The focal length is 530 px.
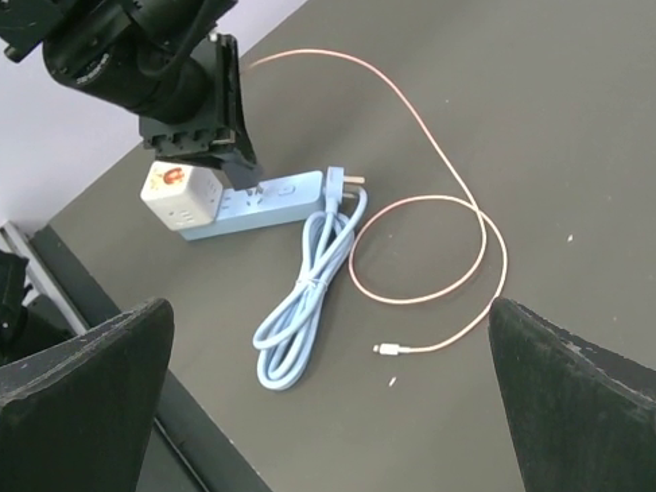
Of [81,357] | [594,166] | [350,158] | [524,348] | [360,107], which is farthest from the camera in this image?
[360,107]

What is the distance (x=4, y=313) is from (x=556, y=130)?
52.8 cm

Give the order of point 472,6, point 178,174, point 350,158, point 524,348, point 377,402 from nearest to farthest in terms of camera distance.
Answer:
point 524,348
point 377,402
point 178,174
point 350,158
point 472,6

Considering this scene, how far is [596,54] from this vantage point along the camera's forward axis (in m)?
0.540

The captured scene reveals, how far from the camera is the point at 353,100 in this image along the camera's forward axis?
0.643m

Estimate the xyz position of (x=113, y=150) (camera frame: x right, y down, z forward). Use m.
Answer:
(-0.329, -0.148, 0.817)

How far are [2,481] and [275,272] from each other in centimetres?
44.3

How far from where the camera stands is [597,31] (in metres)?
0.561

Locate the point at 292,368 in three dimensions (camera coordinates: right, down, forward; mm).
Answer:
(-28, 99, 428)

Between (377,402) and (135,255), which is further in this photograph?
(135,255)

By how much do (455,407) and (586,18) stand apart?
471mm

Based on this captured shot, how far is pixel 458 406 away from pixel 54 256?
542mm

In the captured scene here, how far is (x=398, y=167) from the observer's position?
544 mm

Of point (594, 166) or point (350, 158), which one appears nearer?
point (594, 166)

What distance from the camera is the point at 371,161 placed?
0.567 meters

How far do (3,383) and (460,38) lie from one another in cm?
65.7

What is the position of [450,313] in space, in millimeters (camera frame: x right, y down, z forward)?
(99, 54, 425)

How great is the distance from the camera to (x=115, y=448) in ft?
0.370

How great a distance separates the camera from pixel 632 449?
7.7cm

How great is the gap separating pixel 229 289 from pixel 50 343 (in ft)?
0.595

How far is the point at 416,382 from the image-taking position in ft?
1.314

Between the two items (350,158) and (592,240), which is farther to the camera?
(350,158)

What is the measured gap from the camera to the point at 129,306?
56.4cm
